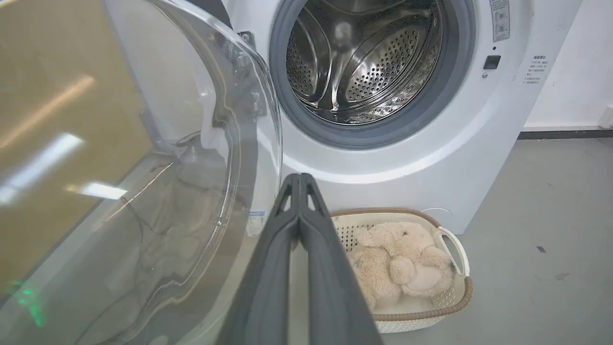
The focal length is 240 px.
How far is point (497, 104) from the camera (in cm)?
41.6
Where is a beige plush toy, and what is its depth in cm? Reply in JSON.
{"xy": [399, 262], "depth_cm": 48.1}
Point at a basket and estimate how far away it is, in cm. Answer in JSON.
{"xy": [412, 319], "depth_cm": 39.1}
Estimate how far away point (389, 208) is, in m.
0.58
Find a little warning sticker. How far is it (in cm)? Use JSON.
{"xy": [539, 63], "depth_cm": 36.4}
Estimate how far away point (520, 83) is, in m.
0.39
